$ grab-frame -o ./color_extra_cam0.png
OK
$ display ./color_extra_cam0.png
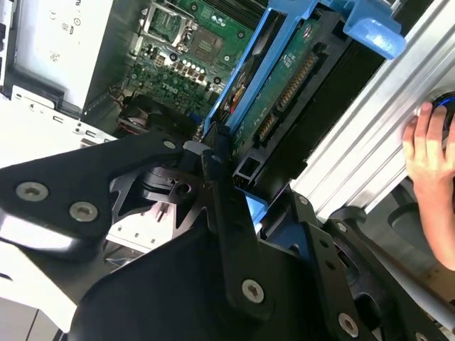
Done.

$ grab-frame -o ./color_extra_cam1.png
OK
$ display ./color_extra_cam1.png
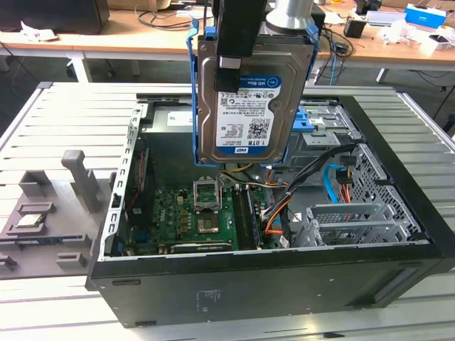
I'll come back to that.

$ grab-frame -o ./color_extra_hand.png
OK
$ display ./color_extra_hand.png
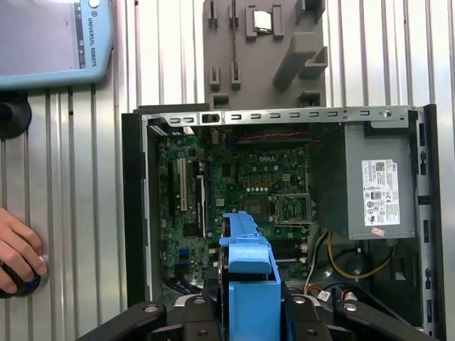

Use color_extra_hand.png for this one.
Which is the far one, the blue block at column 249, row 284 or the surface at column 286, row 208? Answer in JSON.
{"answer": "surface at column 286, row 208"}
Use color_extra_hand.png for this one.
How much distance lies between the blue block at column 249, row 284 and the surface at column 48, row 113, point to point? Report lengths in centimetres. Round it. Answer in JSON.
{"answer_cm": 52}
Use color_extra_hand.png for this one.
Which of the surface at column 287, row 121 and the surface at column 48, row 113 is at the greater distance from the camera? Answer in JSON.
{"answer": "surface at column 48, row 113"}
